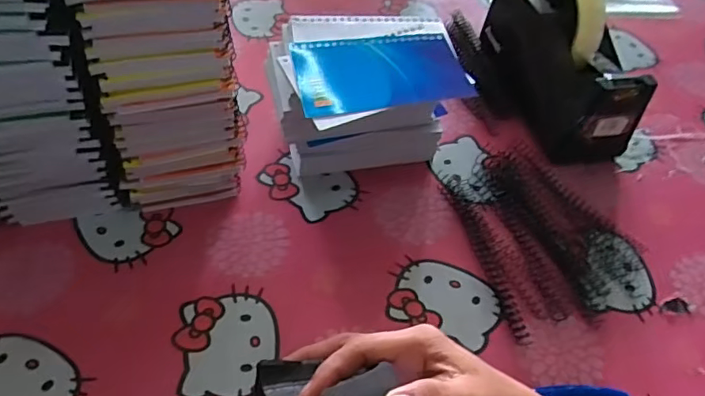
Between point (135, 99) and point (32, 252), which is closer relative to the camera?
point (135, 99)

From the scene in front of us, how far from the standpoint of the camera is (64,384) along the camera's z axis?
35.4cm

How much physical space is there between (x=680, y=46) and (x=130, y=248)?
0.683 m

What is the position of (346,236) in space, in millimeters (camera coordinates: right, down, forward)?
(-5, 33, 456)

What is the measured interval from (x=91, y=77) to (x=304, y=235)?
0.204m

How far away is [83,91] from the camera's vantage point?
347 millimetres

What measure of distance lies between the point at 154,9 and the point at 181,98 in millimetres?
68

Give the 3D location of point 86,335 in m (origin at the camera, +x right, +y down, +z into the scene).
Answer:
(-0.193, 0.100, 0.376)

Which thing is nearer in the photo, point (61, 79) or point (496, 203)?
point (61, 79)

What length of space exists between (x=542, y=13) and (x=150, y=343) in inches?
18.38

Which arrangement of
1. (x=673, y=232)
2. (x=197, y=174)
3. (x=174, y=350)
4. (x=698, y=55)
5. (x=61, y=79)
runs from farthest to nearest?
(x=698, y=55), (x=673, y=232), (x=197, y=174), (x=174, y=350), (x=61, y=79)

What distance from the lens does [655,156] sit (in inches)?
22.00

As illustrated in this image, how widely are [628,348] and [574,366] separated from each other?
0.048 m

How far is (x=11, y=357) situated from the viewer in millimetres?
360

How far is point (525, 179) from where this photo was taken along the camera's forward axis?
0.505 meters

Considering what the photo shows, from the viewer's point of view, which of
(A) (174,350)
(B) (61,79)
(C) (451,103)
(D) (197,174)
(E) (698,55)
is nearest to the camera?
(B) (61,79)

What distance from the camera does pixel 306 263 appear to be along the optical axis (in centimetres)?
43.5

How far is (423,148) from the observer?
508mm

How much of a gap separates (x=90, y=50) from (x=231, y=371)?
235 mm

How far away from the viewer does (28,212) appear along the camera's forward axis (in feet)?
1.364

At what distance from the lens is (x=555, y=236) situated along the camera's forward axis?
1.556 feet

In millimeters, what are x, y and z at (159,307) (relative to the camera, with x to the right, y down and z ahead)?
(-147, 83, 396)

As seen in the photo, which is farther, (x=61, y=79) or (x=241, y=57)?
(x=241, y=57)
